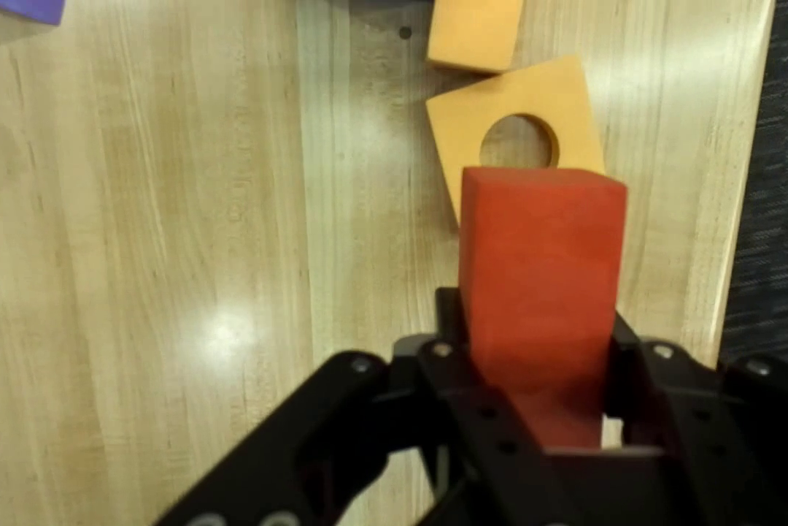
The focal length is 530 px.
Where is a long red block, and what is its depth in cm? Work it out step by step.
Position in the image: (541, 236)
Edges: (463, 304), (614, 310)
Apparent span = sqrt((614 - 463)^2 + (310 - 304)^2) = 151 px
True span: about 3.8 cm
Distance from the camera = focal length * true span / apparent span = 530 * 3.8 / 151 = 13.3 cm
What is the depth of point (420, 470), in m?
0.332
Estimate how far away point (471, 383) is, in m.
0.110
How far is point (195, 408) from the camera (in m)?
0.322
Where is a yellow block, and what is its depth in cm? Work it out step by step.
Position in the image: (473, 28)
Edges: (431, 26), (516, 37)
Apparent span = sqrt((516 - 431)^2 + (37 - 26)^2) = 86 px
True span: about 3.7 cm
Distance from the camera = focal length * true span / apparent span = 530 * 3.7 / 86 = 22.8 cm
